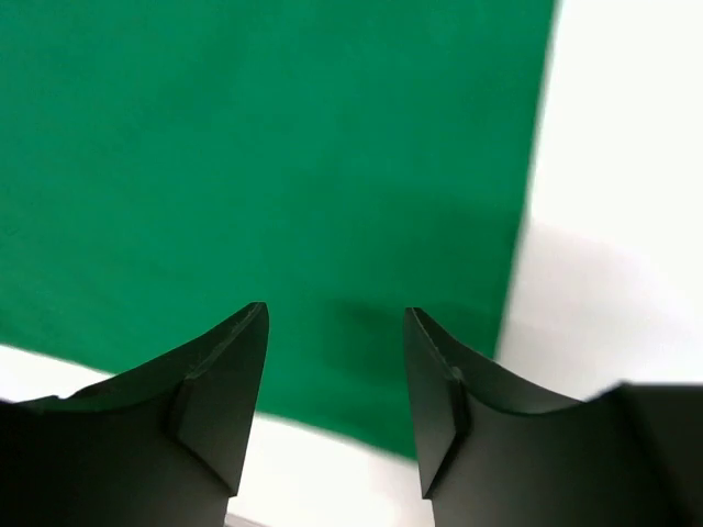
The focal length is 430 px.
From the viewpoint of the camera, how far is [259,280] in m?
0.215

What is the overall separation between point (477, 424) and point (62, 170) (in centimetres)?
24.4

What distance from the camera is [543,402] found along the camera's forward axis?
6.9 cm

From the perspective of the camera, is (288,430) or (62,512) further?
(288,430)

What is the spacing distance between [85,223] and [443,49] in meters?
0.201

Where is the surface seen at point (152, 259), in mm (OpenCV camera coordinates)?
(-106, -6, 228)

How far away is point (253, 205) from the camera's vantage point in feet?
0.663

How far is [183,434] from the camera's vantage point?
3.10 inches

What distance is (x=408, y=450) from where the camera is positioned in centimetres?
22.7

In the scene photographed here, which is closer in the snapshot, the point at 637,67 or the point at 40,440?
the point at 40,440

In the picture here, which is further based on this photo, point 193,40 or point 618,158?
point 193,40

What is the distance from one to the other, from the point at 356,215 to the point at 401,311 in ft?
0.161

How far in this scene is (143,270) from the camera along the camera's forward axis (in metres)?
0.232

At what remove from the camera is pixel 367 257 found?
7.75 inches

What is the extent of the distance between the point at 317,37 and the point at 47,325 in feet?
0.777

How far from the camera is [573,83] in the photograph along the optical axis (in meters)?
0.154

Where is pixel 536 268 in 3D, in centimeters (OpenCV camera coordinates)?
(7.7, -0.1, 17.9)

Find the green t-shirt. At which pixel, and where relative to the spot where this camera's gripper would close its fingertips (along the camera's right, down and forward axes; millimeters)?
(276, 166), offset (-28, -63, 44)
